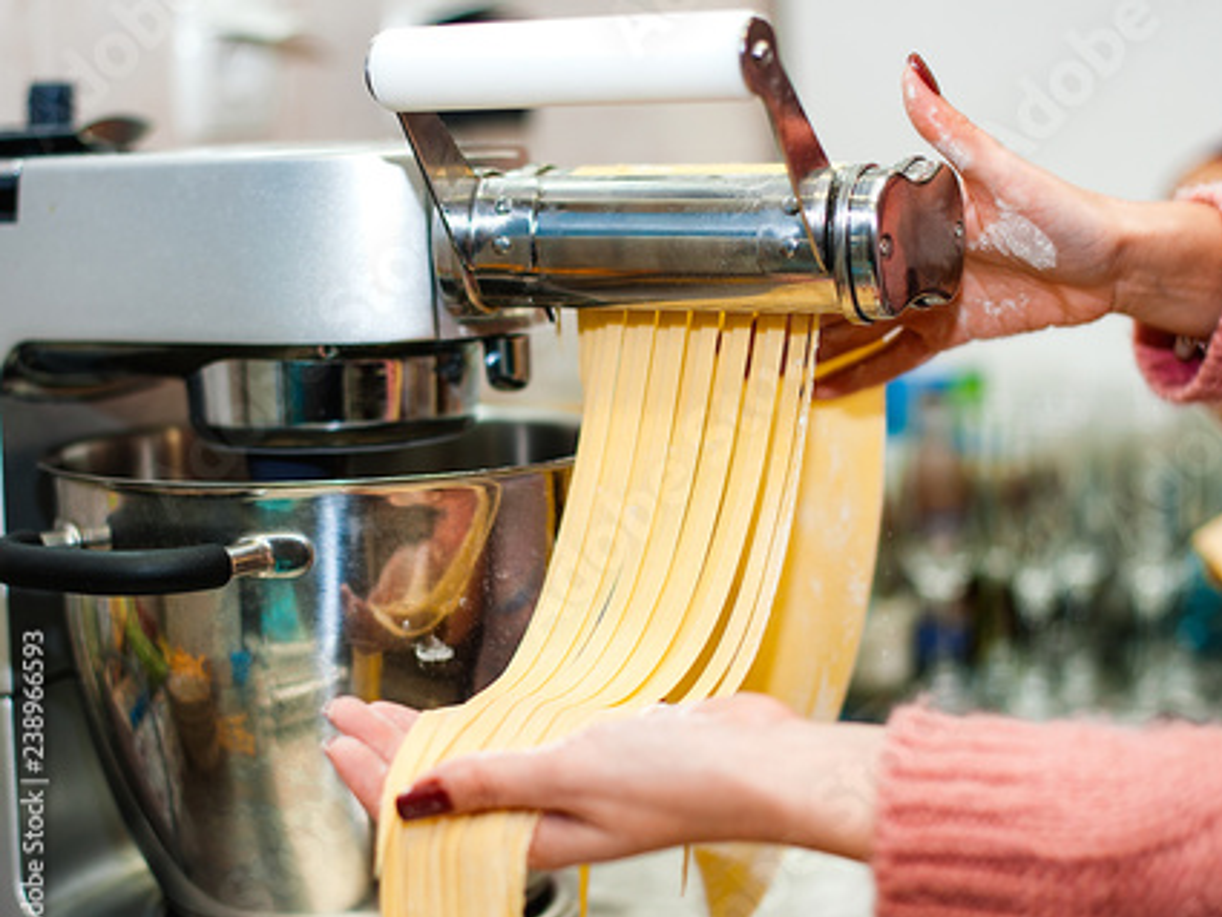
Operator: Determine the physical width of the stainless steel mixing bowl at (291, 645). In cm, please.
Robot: 23.0
